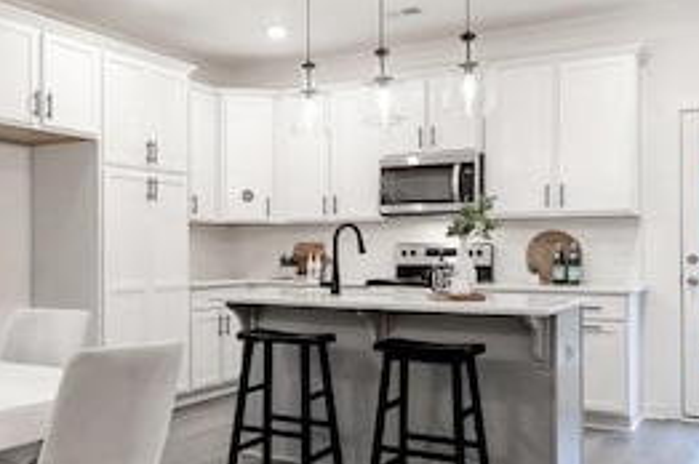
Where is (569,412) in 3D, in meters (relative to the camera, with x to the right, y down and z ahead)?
(1.01, 0.85, 3.98)

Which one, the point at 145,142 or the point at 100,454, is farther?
the point at 145,142

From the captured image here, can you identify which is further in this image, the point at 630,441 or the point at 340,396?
the point at 630,441

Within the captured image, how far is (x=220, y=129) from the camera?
252 inches

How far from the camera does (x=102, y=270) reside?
16.0ft

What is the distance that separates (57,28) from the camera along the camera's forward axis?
4577 mm

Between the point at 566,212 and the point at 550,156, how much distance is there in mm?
397

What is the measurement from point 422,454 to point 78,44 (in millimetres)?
3093

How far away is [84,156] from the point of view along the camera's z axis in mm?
4904

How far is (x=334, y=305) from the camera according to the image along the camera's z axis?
3963 mm

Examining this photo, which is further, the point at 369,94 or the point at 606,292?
the point at 369,94

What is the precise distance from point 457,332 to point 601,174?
2.15 metres

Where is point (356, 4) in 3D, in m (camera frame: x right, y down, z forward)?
(0.02, -1.51, 5.44)

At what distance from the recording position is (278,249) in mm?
6892

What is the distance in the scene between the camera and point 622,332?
211 inches

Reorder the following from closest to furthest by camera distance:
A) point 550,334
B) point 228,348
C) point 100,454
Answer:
point 100,454 → point 550,334 → point 228,348

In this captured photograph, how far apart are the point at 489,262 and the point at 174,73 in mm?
2650

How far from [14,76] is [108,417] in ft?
10.4

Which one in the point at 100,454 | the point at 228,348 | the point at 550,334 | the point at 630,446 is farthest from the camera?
the point at 228,348

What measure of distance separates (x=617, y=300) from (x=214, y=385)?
2.83 m

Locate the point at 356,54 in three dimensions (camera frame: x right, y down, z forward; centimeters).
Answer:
(2, -144, 670)

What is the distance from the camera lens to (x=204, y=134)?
6.23 metres

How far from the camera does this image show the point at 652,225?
5.80 m
